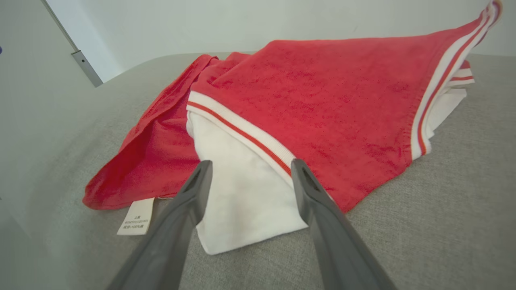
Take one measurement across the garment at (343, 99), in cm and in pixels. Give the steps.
True span ≈ 12.6 cm
Edge pixels: (326, 41), (371, 191)
Apparent span = sqrt((371 - 326)^2 + (191 - 41)^2) = 157 px
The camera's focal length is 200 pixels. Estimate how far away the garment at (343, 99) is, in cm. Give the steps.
Depth = focal length * true span / apparent span = 200 * 12.6 / 157 = 16.1 cm
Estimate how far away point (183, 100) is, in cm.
23.8
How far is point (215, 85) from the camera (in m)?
0.18
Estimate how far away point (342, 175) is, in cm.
14.6
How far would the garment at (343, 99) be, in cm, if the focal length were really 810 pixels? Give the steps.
Depth = focal length * true span / apparent span = 810 * 12.6 / 157 = 65.0 cm
